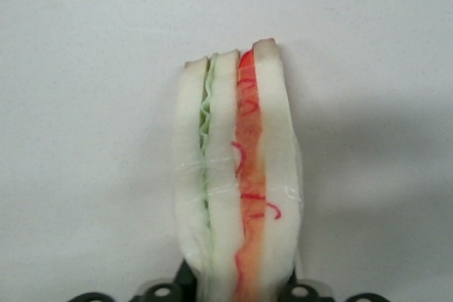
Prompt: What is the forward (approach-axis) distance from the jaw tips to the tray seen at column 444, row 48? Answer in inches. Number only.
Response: 1.8

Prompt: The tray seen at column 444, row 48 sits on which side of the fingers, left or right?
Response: right

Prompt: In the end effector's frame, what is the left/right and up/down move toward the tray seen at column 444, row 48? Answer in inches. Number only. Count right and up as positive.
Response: (4.0, 3.7)

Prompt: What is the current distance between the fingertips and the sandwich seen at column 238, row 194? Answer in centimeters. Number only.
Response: 4.7

